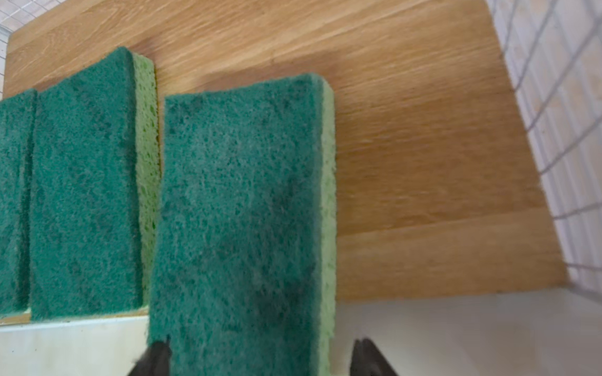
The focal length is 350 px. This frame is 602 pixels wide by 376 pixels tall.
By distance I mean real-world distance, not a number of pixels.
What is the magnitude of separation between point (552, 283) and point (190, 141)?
0.428 ft

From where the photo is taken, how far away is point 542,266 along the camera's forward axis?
0.119 m

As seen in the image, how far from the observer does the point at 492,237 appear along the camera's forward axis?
12.4 cm

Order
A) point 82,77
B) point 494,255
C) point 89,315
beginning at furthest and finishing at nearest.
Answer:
1. point 82,77
2. point 89,315
3. point 494,255

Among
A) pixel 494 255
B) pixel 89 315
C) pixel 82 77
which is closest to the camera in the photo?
pixel 494 255

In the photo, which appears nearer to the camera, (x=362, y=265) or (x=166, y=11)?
(x=362, y=265)

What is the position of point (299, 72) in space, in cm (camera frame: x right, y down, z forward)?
(-0.1, -4.7, 15.3)

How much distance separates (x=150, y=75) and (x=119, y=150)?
0.044 metres

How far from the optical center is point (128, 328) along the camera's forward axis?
181mm

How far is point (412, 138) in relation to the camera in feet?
0.443

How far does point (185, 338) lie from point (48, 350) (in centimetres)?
12.6

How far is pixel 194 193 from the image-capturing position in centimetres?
14.0

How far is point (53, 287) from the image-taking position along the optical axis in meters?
0.157

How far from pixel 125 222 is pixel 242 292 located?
0.063m

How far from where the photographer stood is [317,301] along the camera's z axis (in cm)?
12.1

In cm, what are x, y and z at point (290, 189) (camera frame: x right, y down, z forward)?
(-0.5, 0.0, 12.7)

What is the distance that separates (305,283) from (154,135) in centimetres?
10.3

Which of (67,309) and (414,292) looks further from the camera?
(67,309)

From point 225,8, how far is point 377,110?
0.092m

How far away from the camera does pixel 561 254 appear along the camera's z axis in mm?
118

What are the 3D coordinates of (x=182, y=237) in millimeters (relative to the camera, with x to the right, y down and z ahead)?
(-48, 18, 139)

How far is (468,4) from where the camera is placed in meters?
0.134

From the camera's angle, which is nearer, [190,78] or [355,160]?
[355,160]
